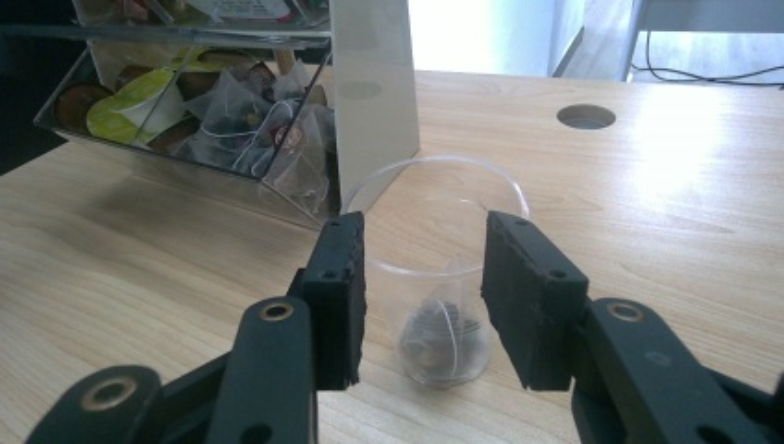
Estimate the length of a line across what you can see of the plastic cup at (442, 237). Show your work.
True size ~ 10.3 cm
Endpoints: (420, 158), (481, 371)
Size in pixels = sqrt((481 - 420)**2 + (371 - 158)**2) = 222 px
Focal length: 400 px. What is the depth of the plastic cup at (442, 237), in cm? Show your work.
Distance from the camera = focal length * true size / size in pixels = 400 * 10.3 / 222 = 18.6 cm
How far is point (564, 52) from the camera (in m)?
1.894
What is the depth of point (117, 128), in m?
0.312
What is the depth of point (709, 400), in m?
0.051
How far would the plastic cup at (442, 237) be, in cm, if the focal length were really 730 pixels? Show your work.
Distance from the camera = focal length * true size / size in pixels = 730 * 10.3 / 222 = 33.9 cm
